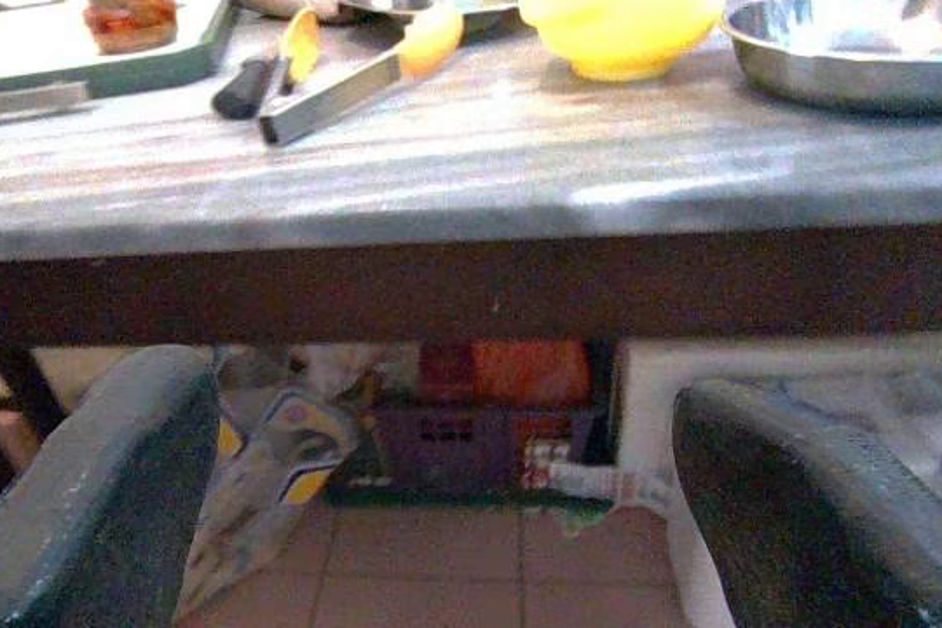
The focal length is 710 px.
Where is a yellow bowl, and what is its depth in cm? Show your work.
Location: (621, 13)
Opposite edges: (530, 25), (724, 2)
Span in the image = √((724 - 530)² + (25 - 2)²) = 195 px
Actual span ≈ 9.8 cm
Depth = focal length × actual span / span in the image = 710 × 9.8 / 195 = 35.7 cm
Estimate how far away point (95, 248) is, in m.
0.318
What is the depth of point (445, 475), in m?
1.079
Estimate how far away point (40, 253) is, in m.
0.324
